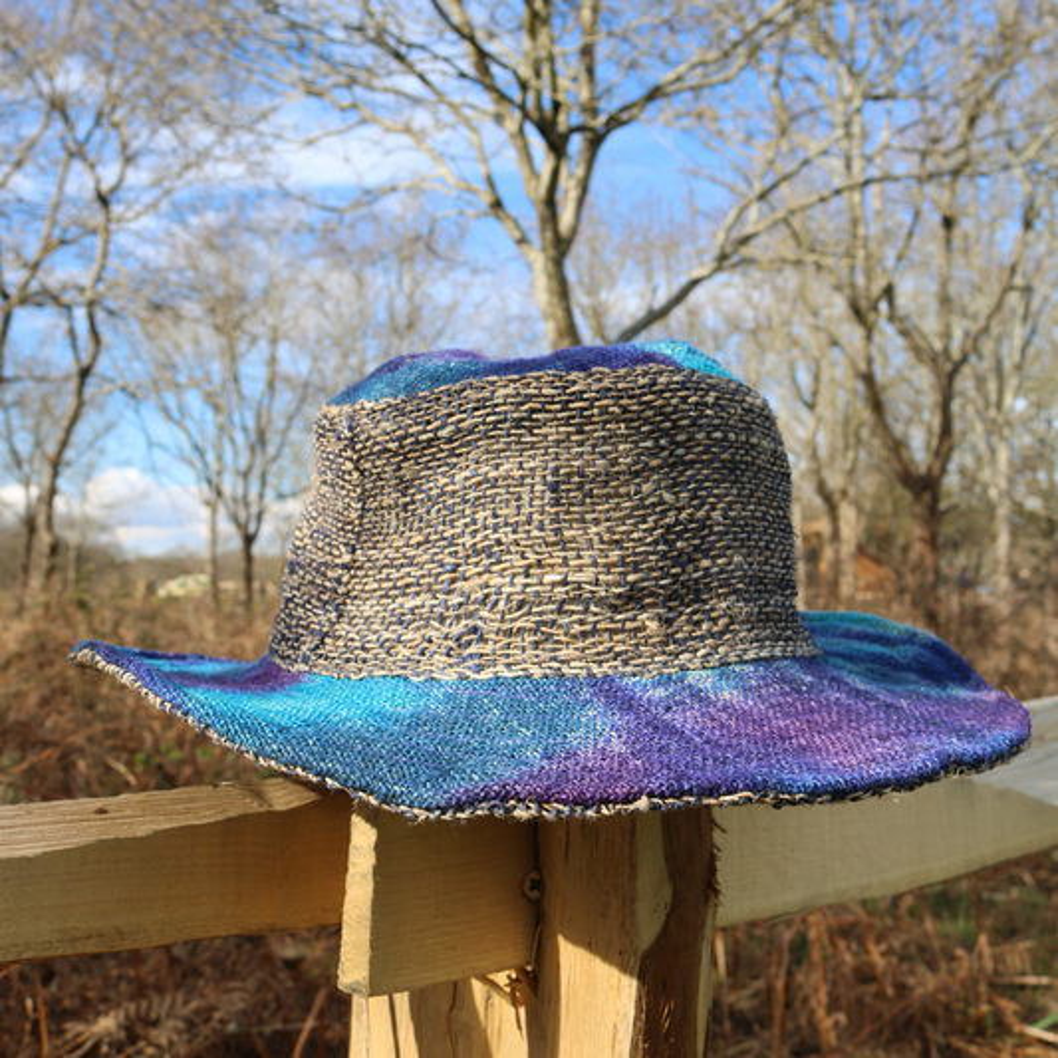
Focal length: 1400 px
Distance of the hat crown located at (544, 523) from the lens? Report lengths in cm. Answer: 51.3 cm.
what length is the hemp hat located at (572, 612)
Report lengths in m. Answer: 0.349 m.
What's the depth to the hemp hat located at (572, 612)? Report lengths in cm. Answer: 50.6 cm.
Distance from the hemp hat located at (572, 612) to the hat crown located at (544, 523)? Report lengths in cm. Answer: 3.5 cm.
